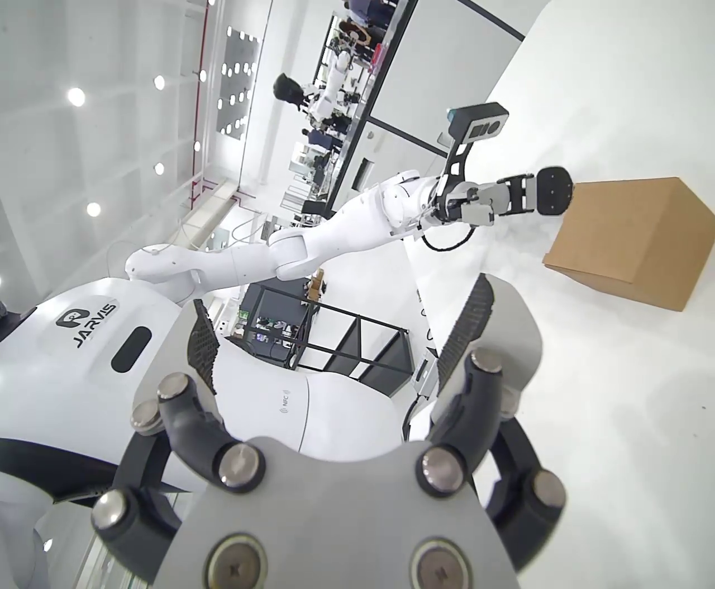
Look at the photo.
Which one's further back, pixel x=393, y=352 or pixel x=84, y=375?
Pixel x=393, y=352

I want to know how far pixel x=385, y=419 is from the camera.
0.471 m

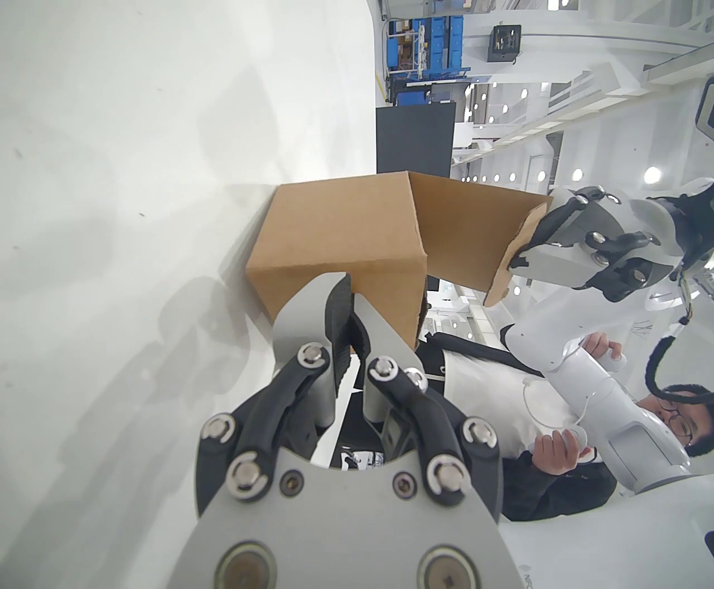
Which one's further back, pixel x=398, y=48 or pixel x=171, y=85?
Pixel x=398, y=48

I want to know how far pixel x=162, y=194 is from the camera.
0.092 m

